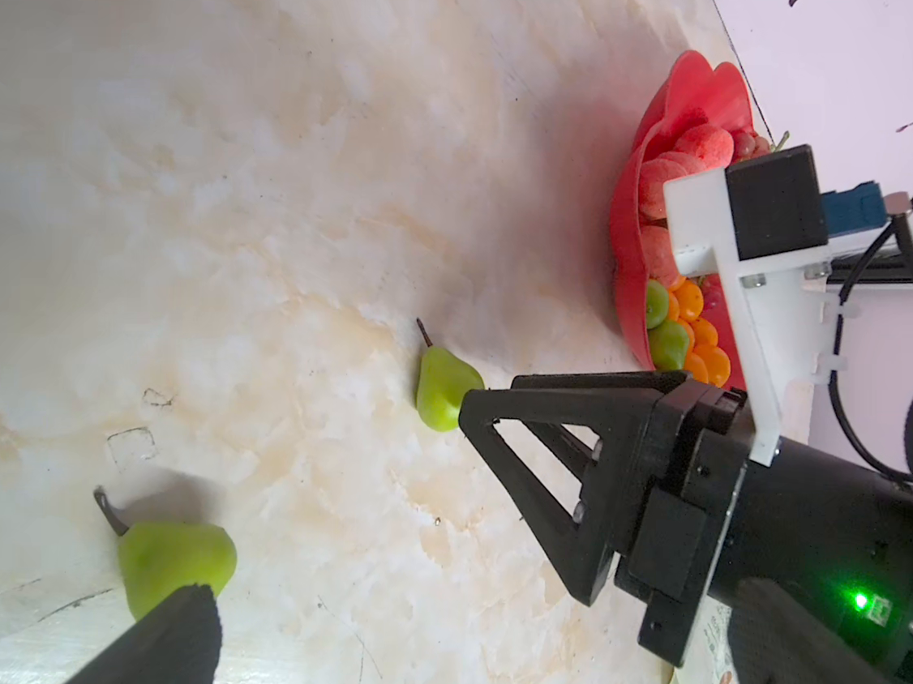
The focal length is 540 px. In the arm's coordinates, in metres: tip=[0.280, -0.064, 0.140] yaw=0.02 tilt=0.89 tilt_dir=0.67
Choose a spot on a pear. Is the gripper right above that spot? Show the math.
Pear: at (172, 556)
Going straight down, the gripper lands at: (194, 475)
Gap right in the picture: about -0.013 m
Gap up in the picture: about -0.016 m
Picture right, in the arm's axes = (cos(yaw), sin(yaw)) = (cos(0.02), sin(0.02)) = (1.000, 0.020)
Picture up, in the arm's axes = (-sin(yaw), cos(yaw)) = (-0.020, 1.000)
Move = gap right * picture right + gap up * picture up = -0.013 * (1.000, 0.020) + (-0.016) * (-0.020, 1.000) = (-0.013, -0.016) m
Goal = tip + move = (0.280, -0.064) + (-0.013, -0.016) = (0.267, -0.080) m
Distance to move = sqrt((-0.013)^2 + (-0.016)^2) = 0.021 m
Lined up (within 0.02 m)? 0.021 >= 0.02, so no
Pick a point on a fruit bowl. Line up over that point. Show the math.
Fruit bowl: at (701, 96)
Going straight down, the gripper lands at: (194, 475)
Gap right in the picture: about 0.343 m
Gap up in the picture: about 0.205 m
Picture right, in the arm's axes = (cos(yaw), sin(yaw)) = (cos(0.02), sin(0.02)) = (1.000, 0.020)
Picture up, in the arm's axes = (-sin(yaw), cos(yaw)) = (-0.020, 1.000)
Move = gap right * picture right + gap up * picture up = 0.343 * (1.000, 0.020) + 0.205 * (-0.020, 1.000) = (0.339, 0.212) m
Goal = tip + move = (0.280, -0.064) + (0.339, 0.212) = (0.619, 0.148) m
Distance to move = sqrt(0.339^2 + 0.212^2) = 0.400 m
Lined up to begin with (within 0.02 m)? 0.400 >= 0.02, so no
